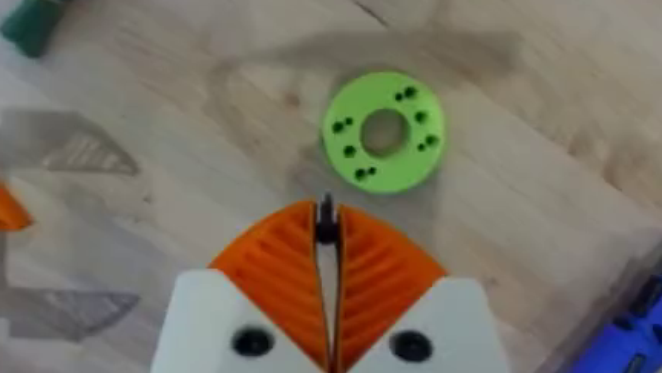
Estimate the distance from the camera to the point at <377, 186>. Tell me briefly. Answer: The point at <377, 186> sits about 41.6 cm away.
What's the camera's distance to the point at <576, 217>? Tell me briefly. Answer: About 45.3 cm.
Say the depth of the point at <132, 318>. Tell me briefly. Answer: Estimated at 45.0 cm.
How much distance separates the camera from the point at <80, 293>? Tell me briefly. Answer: About 44.3 cm.
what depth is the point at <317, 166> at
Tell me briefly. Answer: 42.9 cm or so.
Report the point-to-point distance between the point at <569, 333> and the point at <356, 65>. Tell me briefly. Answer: Somewhere around 28.8 cm.
